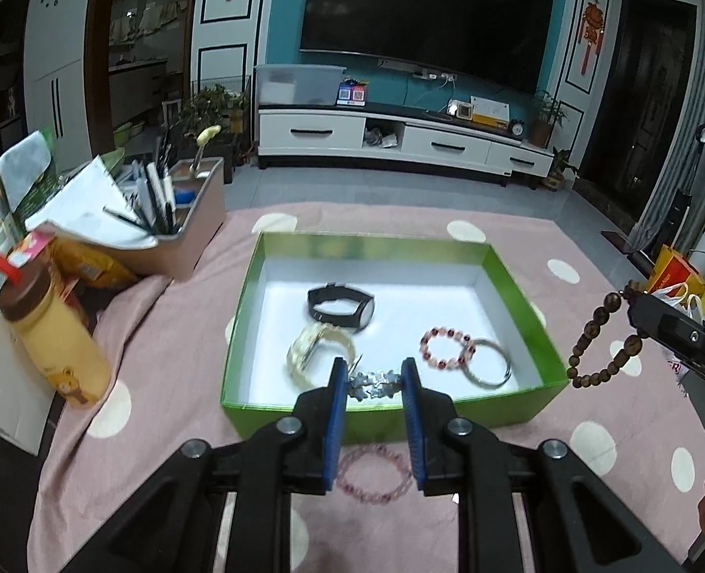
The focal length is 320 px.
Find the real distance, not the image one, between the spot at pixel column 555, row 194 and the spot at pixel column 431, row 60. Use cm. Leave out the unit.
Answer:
147.6
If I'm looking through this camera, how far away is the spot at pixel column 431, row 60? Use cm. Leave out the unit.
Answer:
157.6
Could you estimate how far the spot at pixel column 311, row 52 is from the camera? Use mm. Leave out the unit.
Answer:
1533
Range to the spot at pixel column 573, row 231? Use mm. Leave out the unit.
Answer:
1655
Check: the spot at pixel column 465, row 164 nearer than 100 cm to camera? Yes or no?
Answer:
No
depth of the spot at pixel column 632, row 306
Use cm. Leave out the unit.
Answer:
11.4
